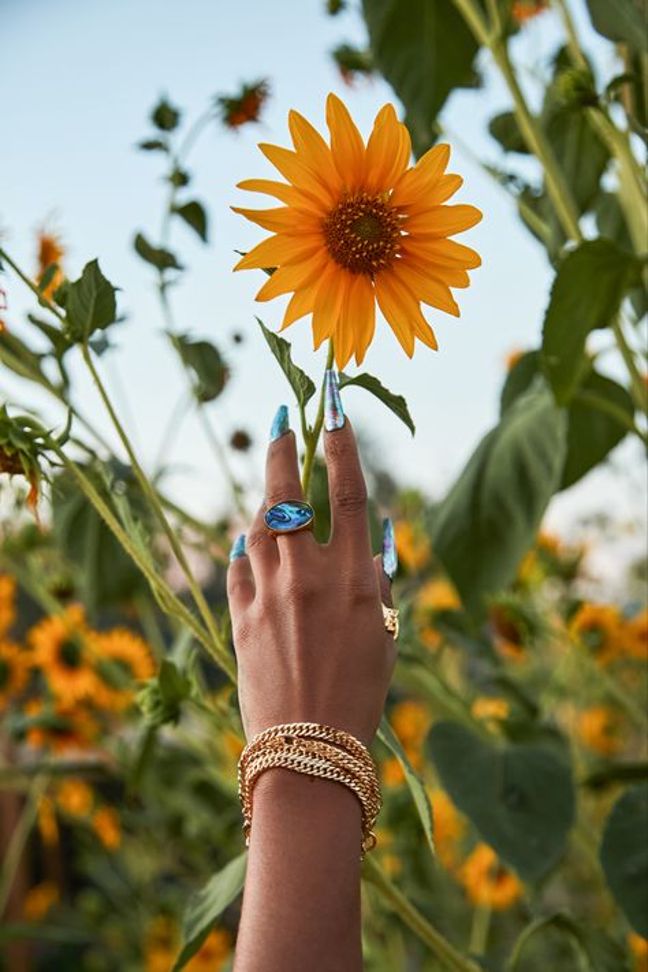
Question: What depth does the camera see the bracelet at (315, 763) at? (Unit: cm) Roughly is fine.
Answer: 89

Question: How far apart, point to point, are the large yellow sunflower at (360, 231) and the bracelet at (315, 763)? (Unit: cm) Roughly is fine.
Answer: 28

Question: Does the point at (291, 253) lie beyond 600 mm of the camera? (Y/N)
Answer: Y

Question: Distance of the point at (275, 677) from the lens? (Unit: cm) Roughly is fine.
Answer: 92

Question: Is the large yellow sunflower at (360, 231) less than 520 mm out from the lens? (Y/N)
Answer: N

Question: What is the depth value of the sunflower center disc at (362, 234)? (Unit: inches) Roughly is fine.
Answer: 36

